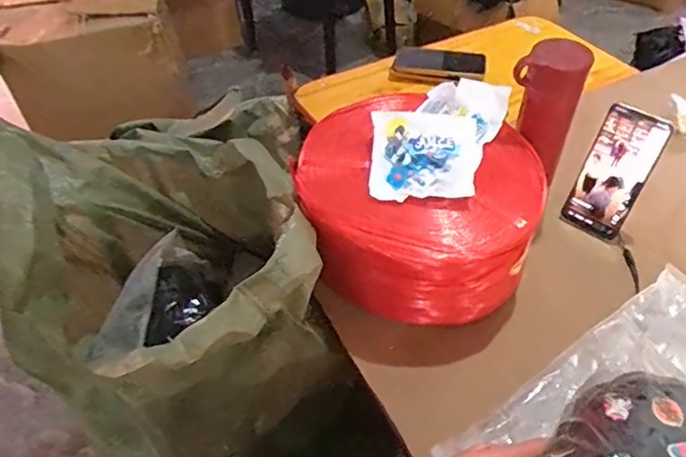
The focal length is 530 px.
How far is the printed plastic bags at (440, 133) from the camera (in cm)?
61.3
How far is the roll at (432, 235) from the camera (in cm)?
62.3
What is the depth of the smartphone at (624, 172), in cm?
65.8
